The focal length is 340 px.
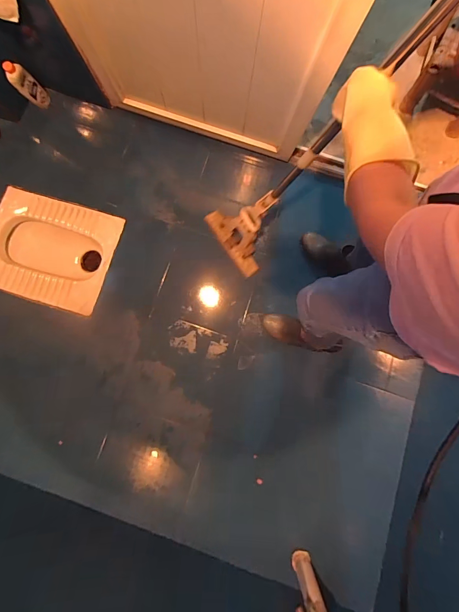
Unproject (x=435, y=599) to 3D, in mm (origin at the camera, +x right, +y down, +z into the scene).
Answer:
(407, 553, 841)

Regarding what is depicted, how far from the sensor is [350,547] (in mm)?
1304

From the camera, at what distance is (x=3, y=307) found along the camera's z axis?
1.52 meters

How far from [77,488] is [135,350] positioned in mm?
462

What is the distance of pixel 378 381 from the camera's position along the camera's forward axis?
130.1 cm

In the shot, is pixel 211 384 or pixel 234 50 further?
pixel 211 384

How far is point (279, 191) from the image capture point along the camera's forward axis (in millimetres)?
835

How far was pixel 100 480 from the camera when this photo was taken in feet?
4.26

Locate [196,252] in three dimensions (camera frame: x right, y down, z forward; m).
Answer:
(-0.132, -0.226, 1.309)

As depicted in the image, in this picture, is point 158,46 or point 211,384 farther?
point 211,384

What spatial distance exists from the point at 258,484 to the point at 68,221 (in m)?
1.19

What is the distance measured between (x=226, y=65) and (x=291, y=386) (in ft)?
3.65

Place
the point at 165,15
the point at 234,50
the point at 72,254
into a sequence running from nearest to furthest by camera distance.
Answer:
the point at 165,15 → the point at 234,50 → the point at 72,254

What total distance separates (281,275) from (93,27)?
3.376 feet

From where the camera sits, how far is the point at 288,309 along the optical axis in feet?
4.16

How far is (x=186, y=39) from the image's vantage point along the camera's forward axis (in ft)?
2.76

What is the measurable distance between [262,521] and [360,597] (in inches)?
14.04

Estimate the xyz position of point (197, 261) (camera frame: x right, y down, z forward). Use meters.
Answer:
(-0.124, -0.191, 1.302)

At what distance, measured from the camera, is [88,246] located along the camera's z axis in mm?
1432

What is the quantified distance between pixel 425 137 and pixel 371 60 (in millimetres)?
454

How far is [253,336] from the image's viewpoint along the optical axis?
1273 mm

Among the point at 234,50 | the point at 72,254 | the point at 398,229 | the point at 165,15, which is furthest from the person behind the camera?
the point at 72,254

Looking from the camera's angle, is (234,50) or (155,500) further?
(155,500)
